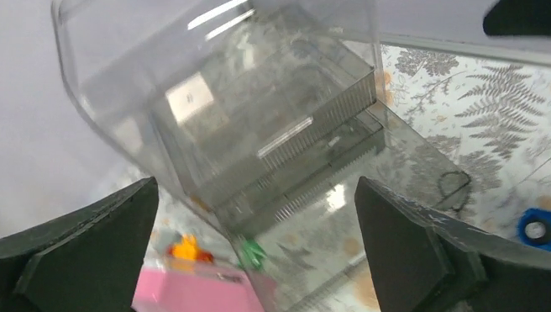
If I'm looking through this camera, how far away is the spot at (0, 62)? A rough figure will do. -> Close to 18 in.
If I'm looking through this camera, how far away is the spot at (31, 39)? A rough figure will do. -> Close to 19 in.
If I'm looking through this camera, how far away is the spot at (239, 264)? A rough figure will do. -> Close to 18 in.
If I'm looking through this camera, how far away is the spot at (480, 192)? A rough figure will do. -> Close to 17 in.
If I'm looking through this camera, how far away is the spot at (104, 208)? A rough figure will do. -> Close to 4 in.
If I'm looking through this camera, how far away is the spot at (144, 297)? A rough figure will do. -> Close to 11 in.
